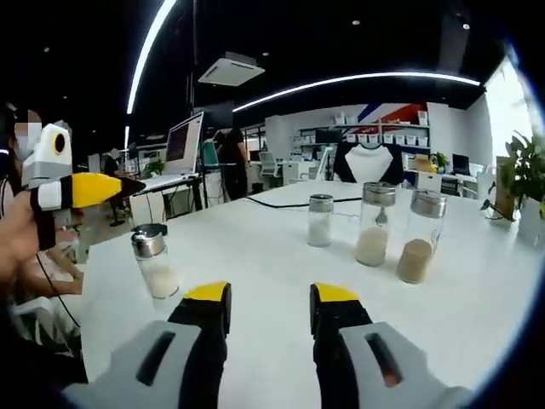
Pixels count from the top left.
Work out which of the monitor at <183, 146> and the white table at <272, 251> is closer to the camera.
white table

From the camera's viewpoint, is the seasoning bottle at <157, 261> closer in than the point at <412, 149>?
Yes

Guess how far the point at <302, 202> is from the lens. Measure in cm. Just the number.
62.6

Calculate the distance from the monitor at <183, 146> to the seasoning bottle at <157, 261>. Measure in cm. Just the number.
62.3

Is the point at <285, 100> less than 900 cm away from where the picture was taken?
Yes

